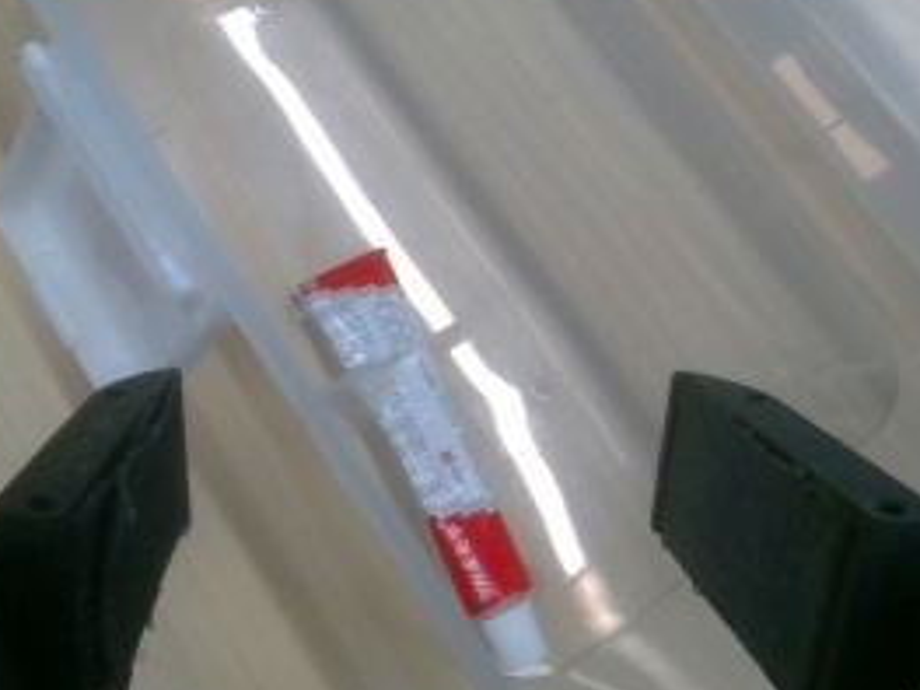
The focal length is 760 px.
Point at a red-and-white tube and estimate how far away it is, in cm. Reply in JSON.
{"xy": [355, 306], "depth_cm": 23.2}
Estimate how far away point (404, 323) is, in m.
0.232
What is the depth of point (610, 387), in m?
0.245
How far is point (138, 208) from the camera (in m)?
0.145
